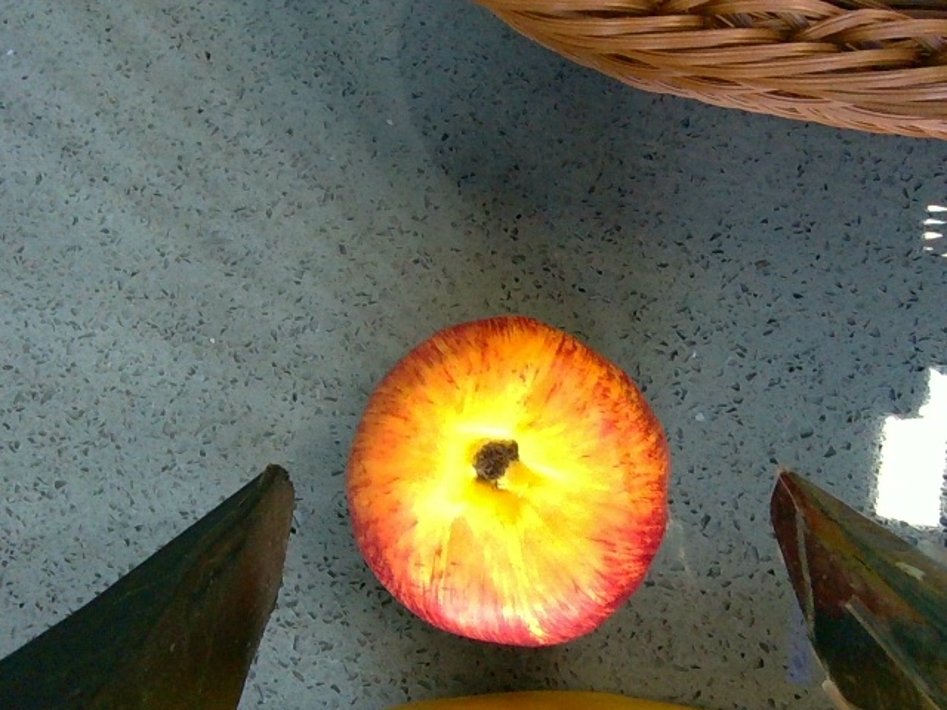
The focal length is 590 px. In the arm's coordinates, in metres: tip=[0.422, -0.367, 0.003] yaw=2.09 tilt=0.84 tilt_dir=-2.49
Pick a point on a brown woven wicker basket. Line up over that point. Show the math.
Brown woven wicker basket: at (860, 65)
Where the gripper would land: (526, 491)
Gap right in the picture ≈ 0.067 m
Gap up in the picture ≈ 0.081 m
Picture right, in the arm's axes = (cos(yaw), sin(yaw)) = (cos(2.09), sin(2.09)) = (-0.496, 0.868)
Picture up, in the arm's axes = (-sin(yaw), cos(yaw)) = (-0.868, -0.496)
Move = gap right × picture right + gap up × picture up = 0.067 × (-0.496, 0.868) + 0.081 × (-0.868, -0.496) = (-0.104, 0.018) m
New position = tip + move = (0.422, -0.367) + (-0.104, 0.018) = (0.318, -0.349) m
Distance to move = √((-0.104)² + 0.018²) = 0.106 m
Lined up before the move (within 0.02 m)? 0.106 ≥ 0.02, so no
